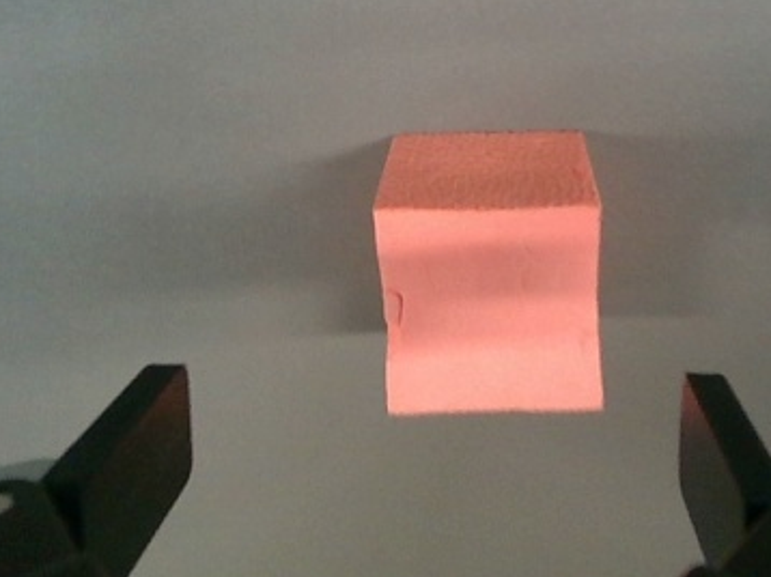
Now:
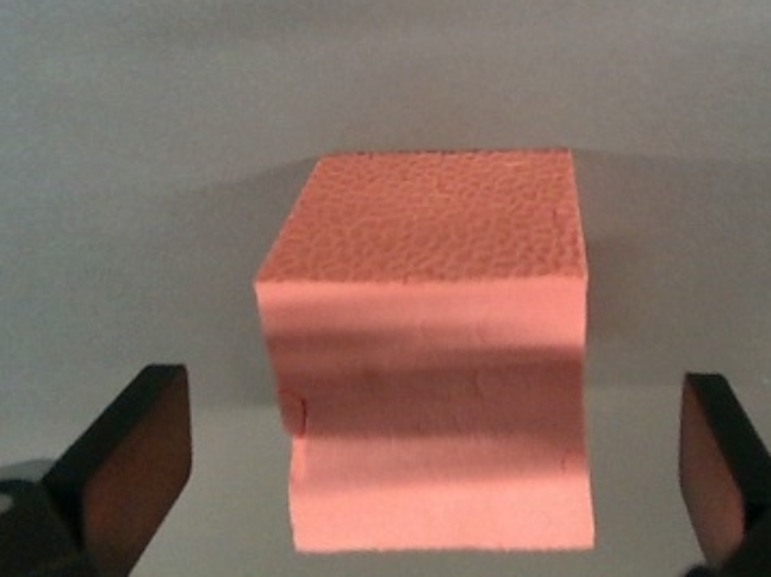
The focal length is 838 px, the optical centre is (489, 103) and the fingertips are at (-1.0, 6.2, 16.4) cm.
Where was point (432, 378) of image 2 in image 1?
[493, 278]
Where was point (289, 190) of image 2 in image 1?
[374, 159]
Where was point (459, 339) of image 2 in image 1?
[513, 249]
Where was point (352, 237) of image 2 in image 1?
[433, 185]
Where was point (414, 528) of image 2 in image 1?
[475, 394]
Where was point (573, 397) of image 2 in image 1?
[590, 293]
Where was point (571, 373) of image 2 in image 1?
[589, 274]
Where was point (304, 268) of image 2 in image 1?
[405, 201]
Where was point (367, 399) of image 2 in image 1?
[447, 294]
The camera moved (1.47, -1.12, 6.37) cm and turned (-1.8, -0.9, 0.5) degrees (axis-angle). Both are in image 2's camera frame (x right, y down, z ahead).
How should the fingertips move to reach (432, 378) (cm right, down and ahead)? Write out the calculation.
Same point in image 1: (493, 278)
Lens distortion: small
With the camera's turn undone = (493, 278) rotated by (1.8, 0.9, -0.5) degrees = (508, 251)
Parallax in y = 251 - 378 = -127 px
Pixels from centre = 251 - 103 = 148 px
Depth = (focal length * move down - pixels from centre * move ahead) / parallax = (838 * (-1.12) - 148 * 6.37) / (-127) = (-938.56 - 942.76) / (-127) = -1881.32 / (-127) = 14.8 cm
Right of the camera = (x - centre x) * depth / focal length = (432 - 489) * 14.8 / 838 = -1.0 cm
Down from the camera = (y - centre y) * depth / focal length = (378 - 103) * 14.8 / 838 = 4.9 cm
Offset = (right, down, depth) - fingertips = (-1.0, 4.9, 14.8) - (-1.0, 6.2, 16.4) = (0.0, -1.3, -1.6) cm
Is that point where the fingertips would close? maybe
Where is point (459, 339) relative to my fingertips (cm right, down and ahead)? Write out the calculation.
Same point in image 1: (513, 249)
Lens distortion: small
With the camera's turn undone = (513, 249) rotated by (1.8, 0.9, -0.5) degrees = (527, 222)
Parallax in y = 222 - 339 = -117 px
Pixels from centre = 222 - 103 = 119 px
Depth = (focal length * move down - pixels from centre * move ahead) / parallax = (838 * (-1.12) - 119 * 6.37) / (-117) = (-938.56 - 758.03) / (-117) = -1696.59 / (-117) = 14.5 cm
Right of the camera = (x - centre x) * depth / focal length = (459 - 489) * 14.5 / 838 = -0.5 cm
Down from the camera = (y - centre y) * depth / focal length = (339 - 103) * 14.5 / 838 = 4.1 cm
Offset = (right, down, depth) - fingertips = (-0.5, 4.1, 14.5) - (-1.0, 6.2, 16.4) = (0.5, -2.1, -1.9) cm
Is that point where the fingertips would close? no
